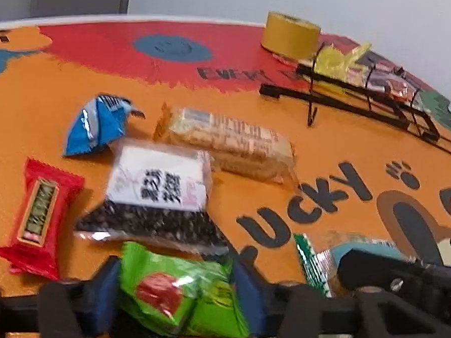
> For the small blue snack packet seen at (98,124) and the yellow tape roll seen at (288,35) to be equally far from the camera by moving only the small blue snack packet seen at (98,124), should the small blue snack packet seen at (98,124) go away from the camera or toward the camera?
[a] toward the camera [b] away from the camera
b
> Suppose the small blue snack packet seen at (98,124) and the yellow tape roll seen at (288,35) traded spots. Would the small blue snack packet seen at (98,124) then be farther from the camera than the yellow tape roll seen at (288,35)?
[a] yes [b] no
a
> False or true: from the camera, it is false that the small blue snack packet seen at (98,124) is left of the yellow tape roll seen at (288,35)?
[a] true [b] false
b
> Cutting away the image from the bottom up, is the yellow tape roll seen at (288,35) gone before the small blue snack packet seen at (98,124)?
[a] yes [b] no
b
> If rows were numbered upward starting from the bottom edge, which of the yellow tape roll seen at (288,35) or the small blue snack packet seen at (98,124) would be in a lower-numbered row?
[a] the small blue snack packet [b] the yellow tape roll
a
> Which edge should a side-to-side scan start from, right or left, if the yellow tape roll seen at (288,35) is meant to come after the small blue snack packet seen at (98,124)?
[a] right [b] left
b
